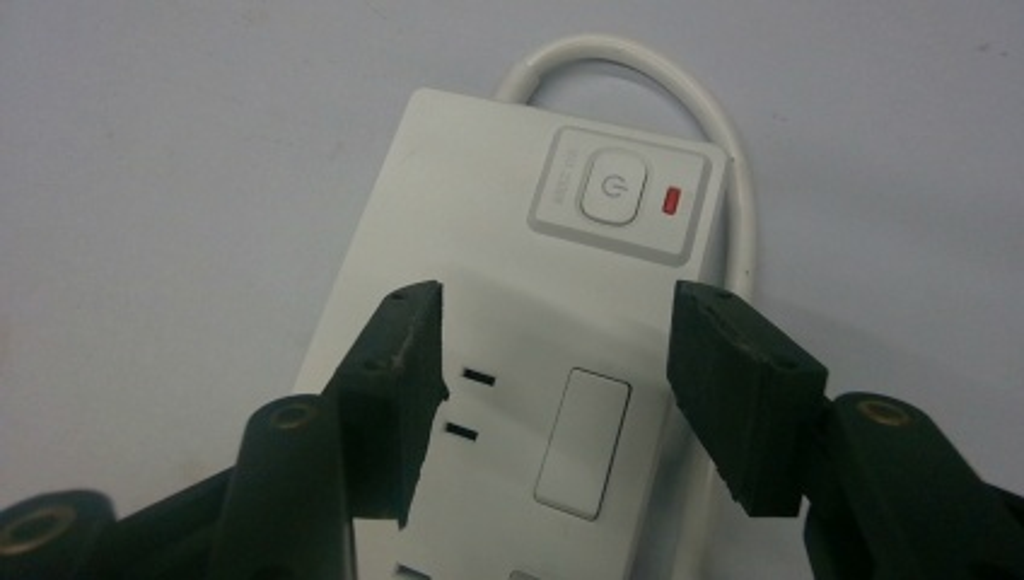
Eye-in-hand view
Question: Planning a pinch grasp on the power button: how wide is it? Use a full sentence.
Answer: The breadth of the power button is about 1.3 cm.

